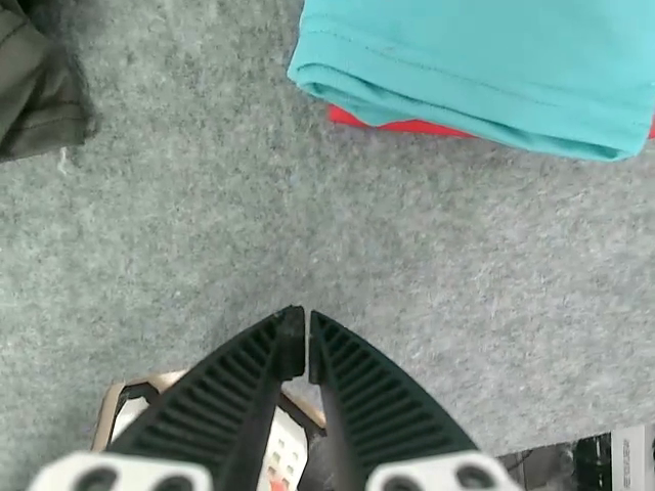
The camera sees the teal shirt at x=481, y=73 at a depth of 171 mm.
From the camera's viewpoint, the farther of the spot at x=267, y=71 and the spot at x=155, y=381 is the spot at x=155, y=381.
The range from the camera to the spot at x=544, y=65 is 172 mm.
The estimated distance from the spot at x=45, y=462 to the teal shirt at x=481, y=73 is 295 mm.
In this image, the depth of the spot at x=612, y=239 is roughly 239 mm.
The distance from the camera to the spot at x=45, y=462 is 255 mm.
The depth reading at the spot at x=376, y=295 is 239 mm.
